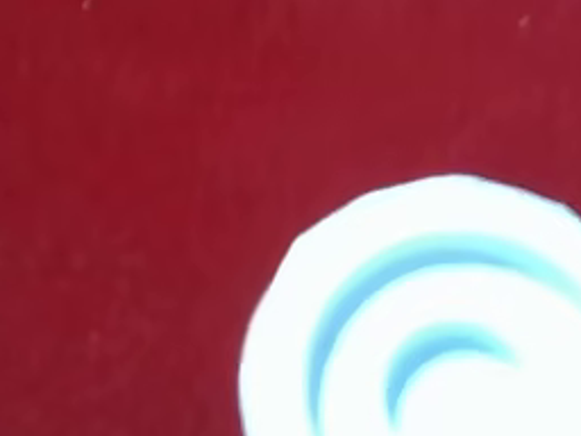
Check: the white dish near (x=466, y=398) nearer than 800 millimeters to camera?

yes

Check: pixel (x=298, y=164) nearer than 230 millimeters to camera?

no

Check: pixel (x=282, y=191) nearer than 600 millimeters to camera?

yes

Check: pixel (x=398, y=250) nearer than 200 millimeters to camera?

no

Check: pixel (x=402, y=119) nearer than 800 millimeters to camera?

yes

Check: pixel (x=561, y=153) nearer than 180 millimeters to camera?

no

